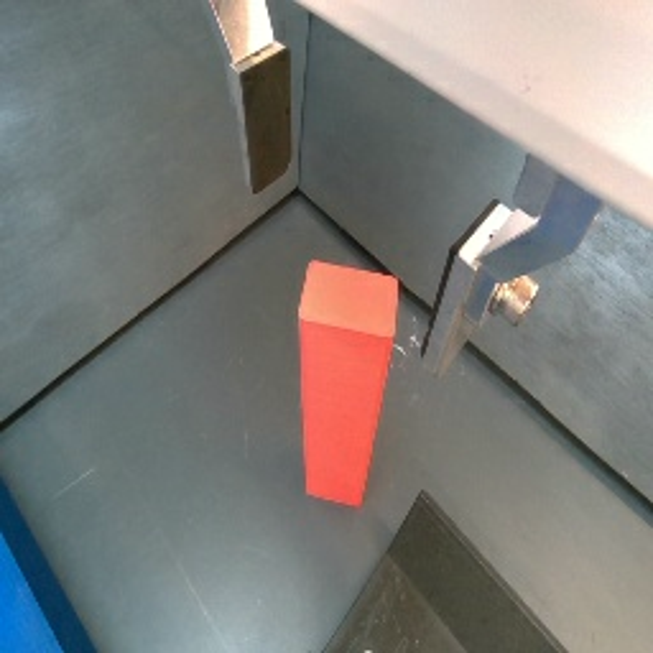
**Question:** depth from camera for the matte dark grey floor at (151, 485)
Give it in inches. No need to be exact.
**Answer:** Around 11 inches

